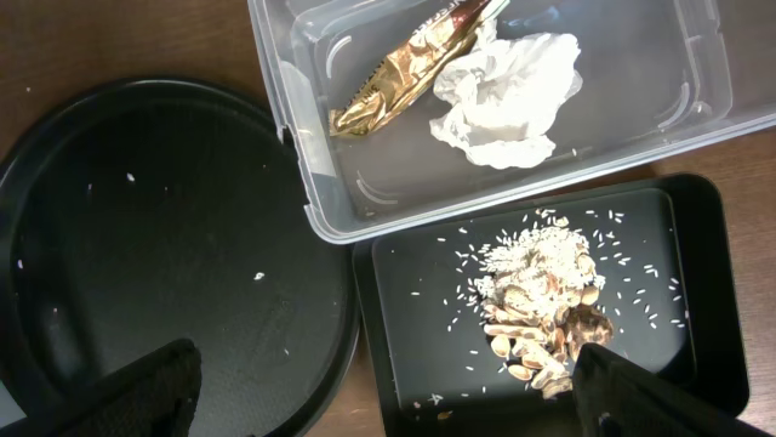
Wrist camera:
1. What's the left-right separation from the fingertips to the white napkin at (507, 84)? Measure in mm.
84 millimeters right
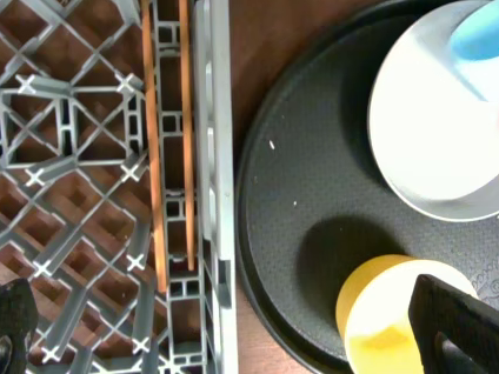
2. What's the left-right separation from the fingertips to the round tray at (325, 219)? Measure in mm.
88 millimeters right
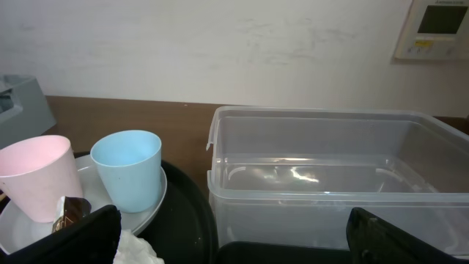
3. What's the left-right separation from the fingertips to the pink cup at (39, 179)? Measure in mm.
197 millimeters left
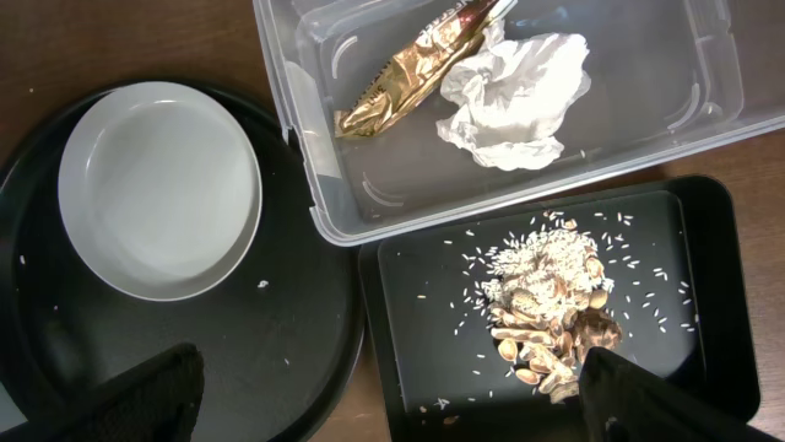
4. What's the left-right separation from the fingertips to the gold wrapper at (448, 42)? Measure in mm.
43 millimeters right
